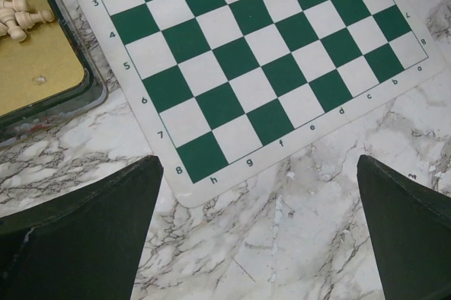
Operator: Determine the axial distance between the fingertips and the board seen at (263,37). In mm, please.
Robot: approximately 210 millimetres
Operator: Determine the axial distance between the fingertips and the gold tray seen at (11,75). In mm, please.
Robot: approximately 140 millimetres
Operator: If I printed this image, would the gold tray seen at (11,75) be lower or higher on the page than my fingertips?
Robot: higher
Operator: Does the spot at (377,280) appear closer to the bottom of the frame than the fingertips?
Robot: yes
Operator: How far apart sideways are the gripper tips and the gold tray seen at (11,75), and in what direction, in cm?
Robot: left by 23 centimetres
